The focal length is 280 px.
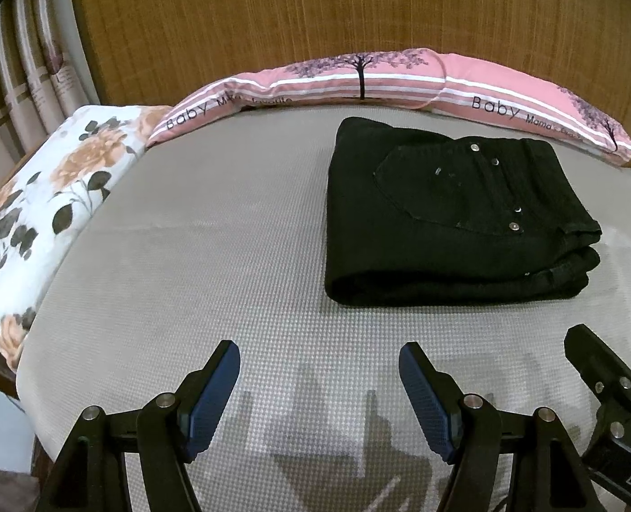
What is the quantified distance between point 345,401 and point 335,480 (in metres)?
0.053

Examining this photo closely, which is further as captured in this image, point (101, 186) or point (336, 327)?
point (101, 186)

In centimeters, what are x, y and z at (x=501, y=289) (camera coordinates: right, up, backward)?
(13.9, -2.3, -17.2)

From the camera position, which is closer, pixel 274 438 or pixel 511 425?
pixel 511 425

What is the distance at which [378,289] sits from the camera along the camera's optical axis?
182mm

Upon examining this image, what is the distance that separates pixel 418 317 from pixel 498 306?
0.233 feet

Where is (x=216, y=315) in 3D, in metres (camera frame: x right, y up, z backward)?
(-0.079, -0.047, -0.209)

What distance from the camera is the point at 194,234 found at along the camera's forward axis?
27.2 cm

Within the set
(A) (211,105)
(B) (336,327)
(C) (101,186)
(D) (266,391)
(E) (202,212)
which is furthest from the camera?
(A) (211,105)

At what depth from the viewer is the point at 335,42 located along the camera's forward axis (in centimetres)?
48.4

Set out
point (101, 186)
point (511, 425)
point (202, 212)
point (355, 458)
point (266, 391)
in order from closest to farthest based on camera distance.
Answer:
point (511, 425) → point (355, 458) → point (266, 391) → point (202, 212) → point (101, 186)

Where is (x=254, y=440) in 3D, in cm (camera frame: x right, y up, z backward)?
(-4.0, -11.8, -14.6)

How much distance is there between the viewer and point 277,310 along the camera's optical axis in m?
0.206

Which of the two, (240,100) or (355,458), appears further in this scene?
(240,100)

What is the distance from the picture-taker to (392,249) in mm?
179

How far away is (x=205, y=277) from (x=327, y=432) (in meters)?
0.165

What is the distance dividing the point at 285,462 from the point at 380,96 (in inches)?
19.40

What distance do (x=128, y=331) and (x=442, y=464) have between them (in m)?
0.271

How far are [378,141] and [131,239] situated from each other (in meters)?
0.304

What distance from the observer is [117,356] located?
18.9cm

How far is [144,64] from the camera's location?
0.537 metres

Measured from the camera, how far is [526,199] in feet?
0.672

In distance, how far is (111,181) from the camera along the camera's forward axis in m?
0.375
